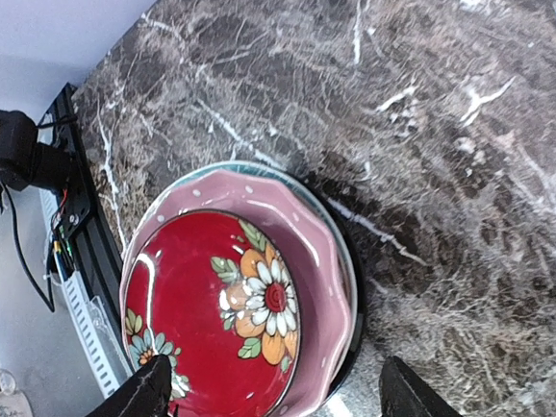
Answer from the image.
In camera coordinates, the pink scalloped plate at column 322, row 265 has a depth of 18.6 centimeters.
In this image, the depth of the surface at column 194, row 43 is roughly 37.1 centimeters.
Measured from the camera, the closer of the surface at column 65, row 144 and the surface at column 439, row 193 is the surface at column 439, row 193.
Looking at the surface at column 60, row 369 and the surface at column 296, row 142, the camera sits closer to the surface at column 296, row 142.
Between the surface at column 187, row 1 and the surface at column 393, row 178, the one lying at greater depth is the surface at column 187, row 1.
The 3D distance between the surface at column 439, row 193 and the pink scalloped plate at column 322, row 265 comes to 11.4 centimeters.
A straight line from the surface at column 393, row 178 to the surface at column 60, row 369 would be 48.1 centimeters long.
